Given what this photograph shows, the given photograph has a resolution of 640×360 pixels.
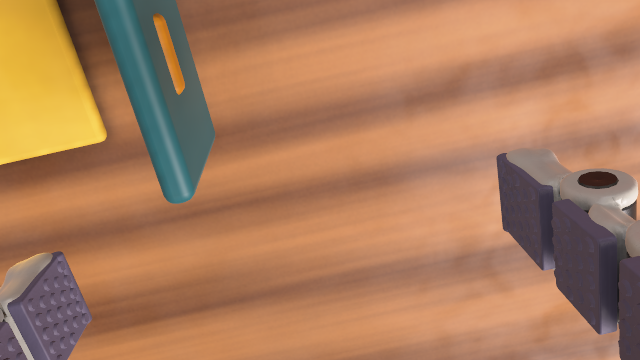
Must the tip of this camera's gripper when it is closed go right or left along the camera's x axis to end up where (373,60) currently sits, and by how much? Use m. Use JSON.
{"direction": "right", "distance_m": 0.034}

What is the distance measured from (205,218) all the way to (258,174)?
0.119ft

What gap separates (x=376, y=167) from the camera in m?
0.27

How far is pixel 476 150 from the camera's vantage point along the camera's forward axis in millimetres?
273

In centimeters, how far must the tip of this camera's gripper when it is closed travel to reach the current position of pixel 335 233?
13.9

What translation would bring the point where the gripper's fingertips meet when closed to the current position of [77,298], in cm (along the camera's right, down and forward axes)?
(-5.6, 1.6, -0.1)

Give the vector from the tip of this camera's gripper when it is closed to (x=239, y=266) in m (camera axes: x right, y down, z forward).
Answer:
(-0.034, 0.030, 0.141)

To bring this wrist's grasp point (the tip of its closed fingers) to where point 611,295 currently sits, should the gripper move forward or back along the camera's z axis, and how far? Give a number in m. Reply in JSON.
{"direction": "back", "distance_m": 0.045}

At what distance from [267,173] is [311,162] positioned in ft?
0.07

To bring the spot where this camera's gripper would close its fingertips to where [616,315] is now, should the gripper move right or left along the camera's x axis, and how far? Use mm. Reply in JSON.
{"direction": "right", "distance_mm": 66}

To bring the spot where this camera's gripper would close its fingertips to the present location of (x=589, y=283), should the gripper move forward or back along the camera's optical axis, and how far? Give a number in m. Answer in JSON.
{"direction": "back", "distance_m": 0.044}

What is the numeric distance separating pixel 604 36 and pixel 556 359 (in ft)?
0.62

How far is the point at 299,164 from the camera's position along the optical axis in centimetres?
27.0

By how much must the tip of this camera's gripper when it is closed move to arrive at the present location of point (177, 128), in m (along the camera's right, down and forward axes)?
(-0.034, -0.031, 0.017)

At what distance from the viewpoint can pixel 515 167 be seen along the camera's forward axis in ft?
0.44

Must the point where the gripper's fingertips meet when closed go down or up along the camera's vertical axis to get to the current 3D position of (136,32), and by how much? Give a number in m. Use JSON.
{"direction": "up", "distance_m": 0.056}

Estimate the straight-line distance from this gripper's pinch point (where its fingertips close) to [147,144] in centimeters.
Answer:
5.1

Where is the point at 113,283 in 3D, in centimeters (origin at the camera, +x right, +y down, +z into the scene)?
(-10.9, 5.5, 28.9)

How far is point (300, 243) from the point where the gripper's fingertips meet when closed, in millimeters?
139

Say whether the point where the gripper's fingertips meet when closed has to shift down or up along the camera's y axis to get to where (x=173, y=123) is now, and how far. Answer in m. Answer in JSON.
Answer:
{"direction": "up", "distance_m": 0.032}
